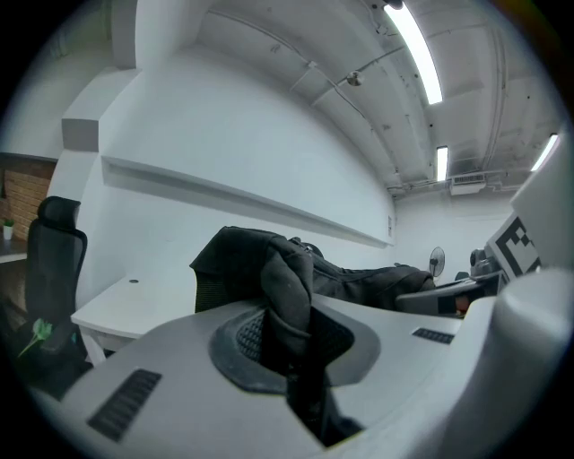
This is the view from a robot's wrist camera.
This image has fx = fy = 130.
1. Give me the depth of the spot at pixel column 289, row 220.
1.26 meters
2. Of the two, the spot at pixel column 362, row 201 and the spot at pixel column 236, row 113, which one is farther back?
the spot at pixel column 362, row 201
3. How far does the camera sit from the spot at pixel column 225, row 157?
0.81 meters
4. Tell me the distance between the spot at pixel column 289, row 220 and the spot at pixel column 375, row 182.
2.42 meters
